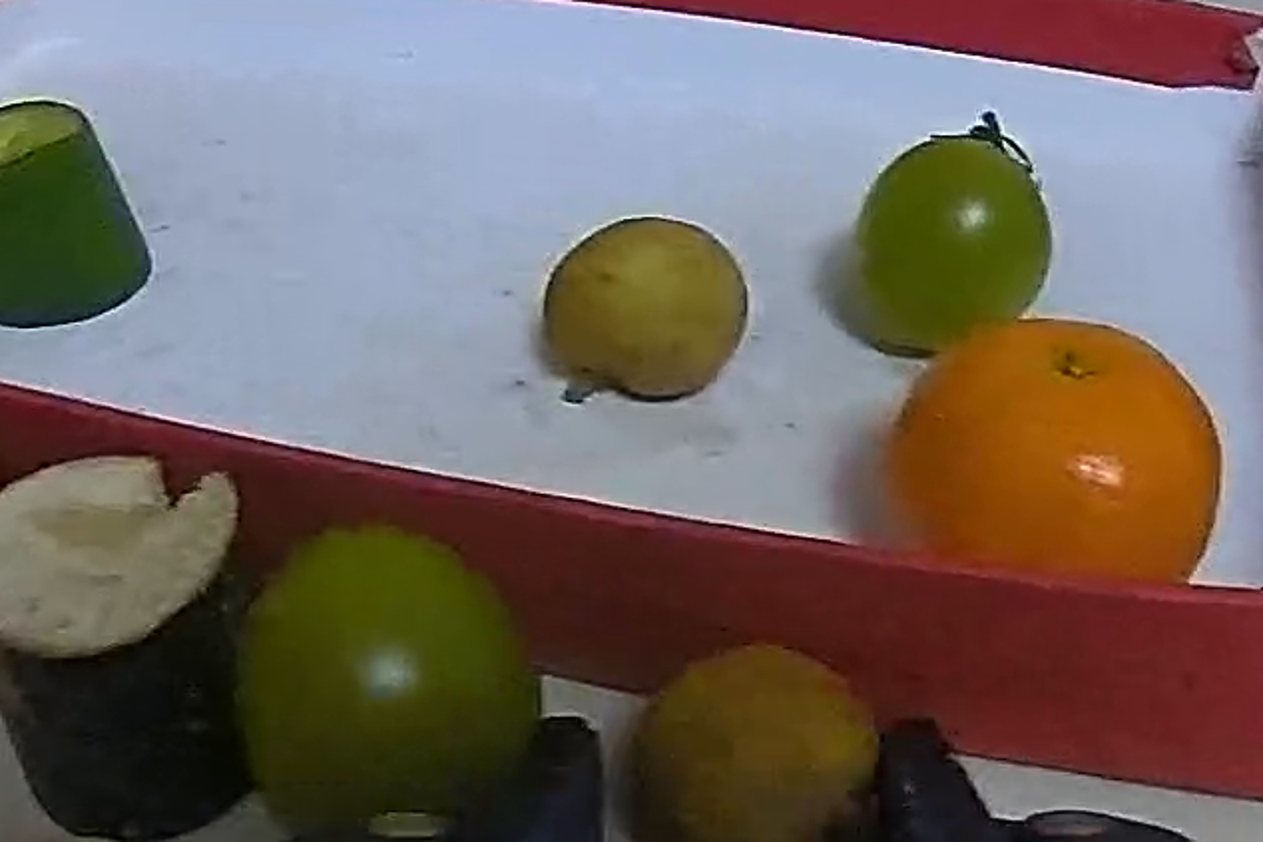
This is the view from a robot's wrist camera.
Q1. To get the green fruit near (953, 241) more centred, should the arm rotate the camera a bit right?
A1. Yes.

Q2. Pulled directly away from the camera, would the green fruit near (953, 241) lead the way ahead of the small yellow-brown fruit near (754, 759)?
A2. Yes.

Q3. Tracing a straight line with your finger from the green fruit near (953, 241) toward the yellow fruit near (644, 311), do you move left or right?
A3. Left.

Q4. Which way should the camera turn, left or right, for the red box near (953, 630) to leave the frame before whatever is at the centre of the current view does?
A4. Left.

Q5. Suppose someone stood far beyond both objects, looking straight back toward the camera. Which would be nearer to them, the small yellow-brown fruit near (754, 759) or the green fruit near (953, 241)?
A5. The green fruit.

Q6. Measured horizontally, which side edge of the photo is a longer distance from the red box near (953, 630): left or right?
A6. Left.

